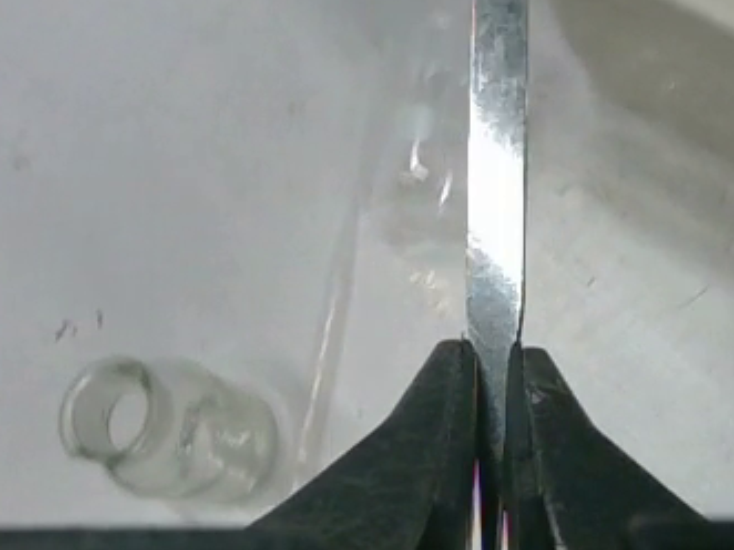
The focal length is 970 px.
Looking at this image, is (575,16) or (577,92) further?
(577,92)

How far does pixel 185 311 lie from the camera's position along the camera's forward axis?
15.79 inches

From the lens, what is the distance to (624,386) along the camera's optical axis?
33.9 cm

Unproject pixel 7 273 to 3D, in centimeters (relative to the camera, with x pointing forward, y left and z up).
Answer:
(43.2, 14.9, 0.1)

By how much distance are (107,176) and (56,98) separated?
5.0 centimetres

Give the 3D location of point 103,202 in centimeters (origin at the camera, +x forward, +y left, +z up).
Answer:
(42.8, 11.0, 3.1)

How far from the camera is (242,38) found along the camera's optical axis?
0.431 metres

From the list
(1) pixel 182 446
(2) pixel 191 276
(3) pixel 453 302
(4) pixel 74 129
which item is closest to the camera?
(1) pixel 182 446

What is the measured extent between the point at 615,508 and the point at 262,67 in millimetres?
365

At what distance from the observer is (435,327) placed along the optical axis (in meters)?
0.367

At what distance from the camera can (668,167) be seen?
0.357 metres

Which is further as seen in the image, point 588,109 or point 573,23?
point 588,109

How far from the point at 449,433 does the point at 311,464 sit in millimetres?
267

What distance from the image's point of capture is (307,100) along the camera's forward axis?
41.3cm

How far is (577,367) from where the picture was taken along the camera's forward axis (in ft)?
1.135

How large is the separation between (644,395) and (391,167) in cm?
13.6

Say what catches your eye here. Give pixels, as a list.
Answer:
- spatula (497, 138)
- clear vial (165, 431)

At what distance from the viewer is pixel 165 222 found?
0.416m
